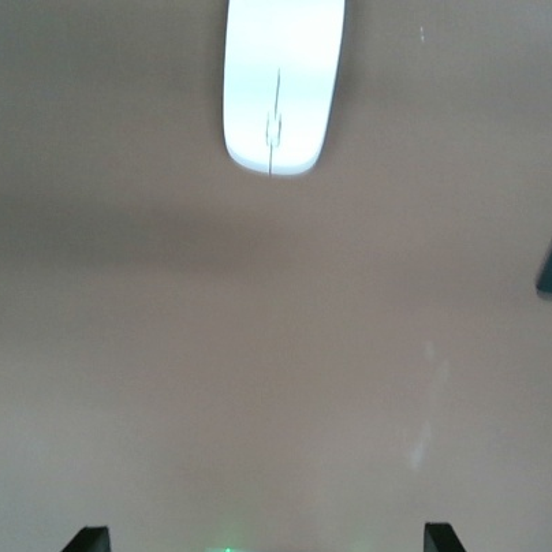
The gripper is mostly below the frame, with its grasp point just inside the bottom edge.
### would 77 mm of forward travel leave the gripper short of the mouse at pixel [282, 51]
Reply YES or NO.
YES

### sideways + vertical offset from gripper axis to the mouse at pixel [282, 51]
left: 1 mm, up: 197 mm

